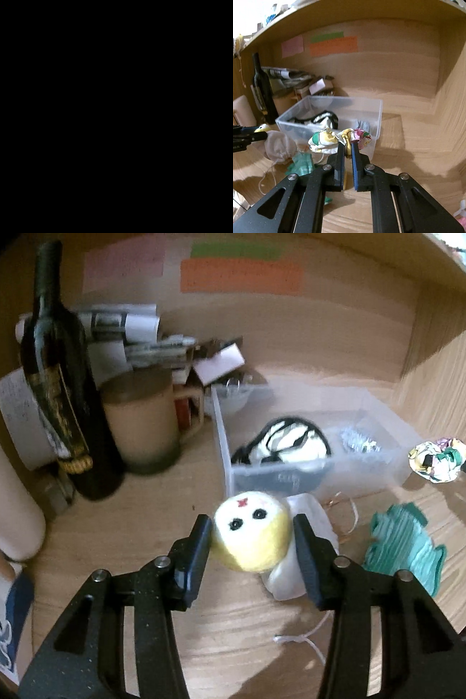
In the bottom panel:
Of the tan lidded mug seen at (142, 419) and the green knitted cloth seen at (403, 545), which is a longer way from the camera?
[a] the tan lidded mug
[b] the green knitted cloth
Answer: [a]
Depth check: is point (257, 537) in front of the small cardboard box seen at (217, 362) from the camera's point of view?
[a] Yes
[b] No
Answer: [a]
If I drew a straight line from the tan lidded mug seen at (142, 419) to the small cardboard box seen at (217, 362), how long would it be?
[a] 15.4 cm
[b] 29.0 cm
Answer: [a]
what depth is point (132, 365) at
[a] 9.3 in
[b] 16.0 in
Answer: [a]
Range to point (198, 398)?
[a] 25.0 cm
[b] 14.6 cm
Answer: [a]
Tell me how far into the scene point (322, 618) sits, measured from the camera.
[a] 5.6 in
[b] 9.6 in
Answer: [a]
